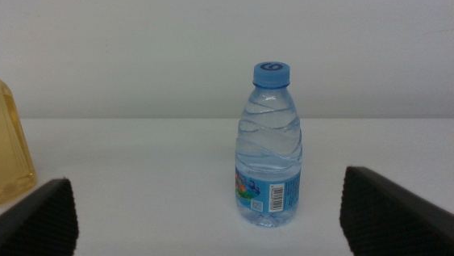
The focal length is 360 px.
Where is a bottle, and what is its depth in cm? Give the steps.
Pixel: (268, 142)
Edges: (268, 62), (268, 226)
Size in pixels = 226 - 62 = 164 px
Physical size ≈ 16.3 cm
Depth = focal length * physical size / size in pixels = 360 * 16.3 / 164 = 35.8 cm
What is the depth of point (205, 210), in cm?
41.1
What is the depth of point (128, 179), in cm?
46.2
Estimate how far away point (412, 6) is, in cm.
56.4
